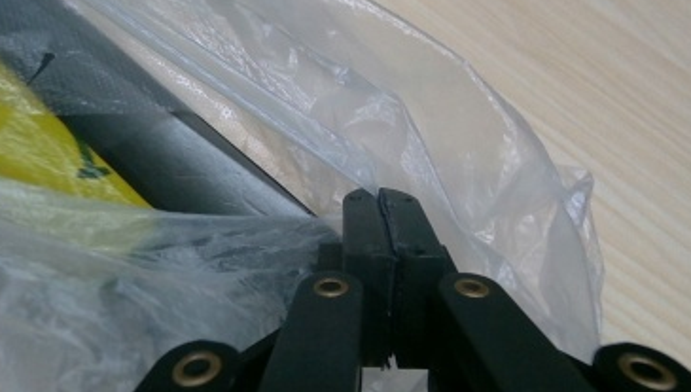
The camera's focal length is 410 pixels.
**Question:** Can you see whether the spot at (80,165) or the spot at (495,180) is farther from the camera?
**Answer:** The spot at (495,180).

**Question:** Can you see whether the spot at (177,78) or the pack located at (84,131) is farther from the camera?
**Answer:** The spot at (177,78).

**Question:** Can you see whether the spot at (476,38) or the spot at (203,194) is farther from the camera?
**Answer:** The spot at (476,38).

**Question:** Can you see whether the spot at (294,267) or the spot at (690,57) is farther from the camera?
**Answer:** The spot at (690,57).

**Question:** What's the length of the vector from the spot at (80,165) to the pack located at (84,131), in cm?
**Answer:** 1.7 cm.

